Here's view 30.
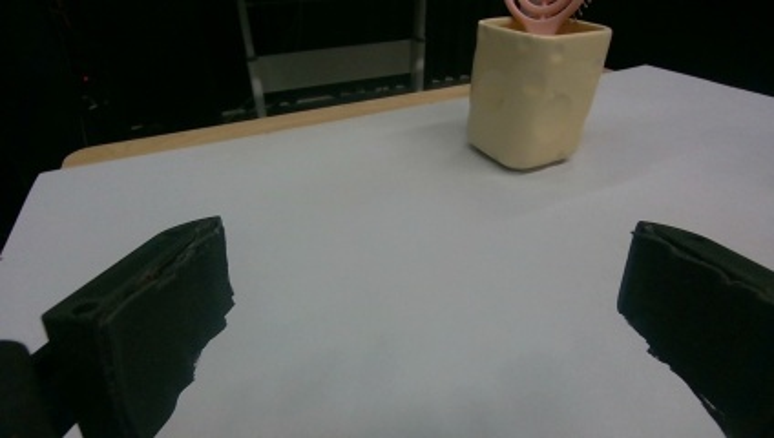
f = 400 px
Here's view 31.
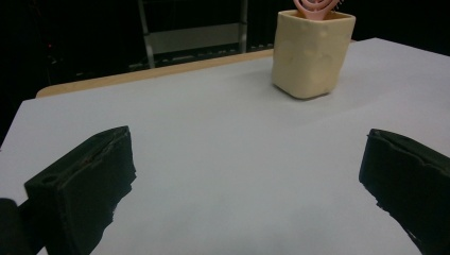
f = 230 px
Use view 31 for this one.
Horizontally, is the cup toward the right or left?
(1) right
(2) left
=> 1
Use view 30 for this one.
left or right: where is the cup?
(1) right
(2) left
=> 1
